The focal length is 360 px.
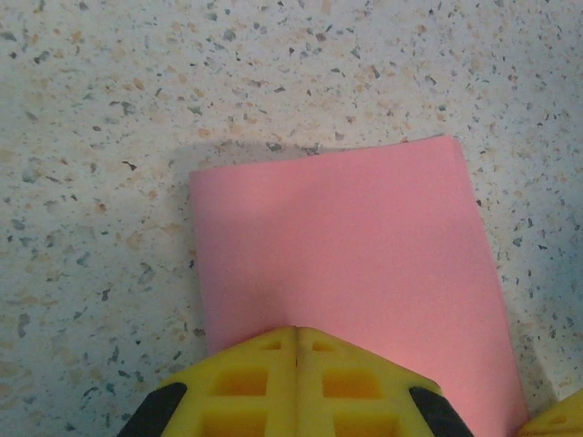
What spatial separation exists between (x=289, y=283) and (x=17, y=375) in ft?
0.212

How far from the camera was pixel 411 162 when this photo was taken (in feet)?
0.379

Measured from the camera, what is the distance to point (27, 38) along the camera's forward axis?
0.283 ft

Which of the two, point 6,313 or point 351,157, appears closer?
point 6,313

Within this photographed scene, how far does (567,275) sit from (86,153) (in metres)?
0.164

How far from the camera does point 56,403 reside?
0.078 metres

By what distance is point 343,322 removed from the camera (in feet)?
0.329

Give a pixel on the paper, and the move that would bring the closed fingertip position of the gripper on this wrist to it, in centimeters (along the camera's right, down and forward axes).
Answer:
[346, 247], offset (1.5, -2.6, 1.0)

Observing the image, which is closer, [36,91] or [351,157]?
[36,91]

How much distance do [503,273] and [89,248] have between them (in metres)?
0.128

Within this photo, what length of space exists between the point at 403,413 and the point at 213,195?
65 mm

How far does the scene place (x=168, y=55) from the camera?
9.7 centimetres

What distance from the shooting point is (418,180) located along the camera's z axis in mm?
115

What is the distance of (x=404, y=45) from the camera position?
0.401 feet

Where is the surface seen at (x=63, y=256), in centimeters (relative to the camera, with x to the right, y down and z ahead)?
(-5.4, 0.9, 8.2)

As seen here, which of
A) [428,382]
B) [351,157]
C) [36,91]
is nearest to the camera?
[428,382]

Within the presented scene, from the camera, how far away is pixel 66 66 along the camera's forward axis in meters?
0.088

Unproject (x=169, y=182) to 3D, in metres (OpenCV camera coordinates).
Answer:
(-0.032, -0.009, 0.092)
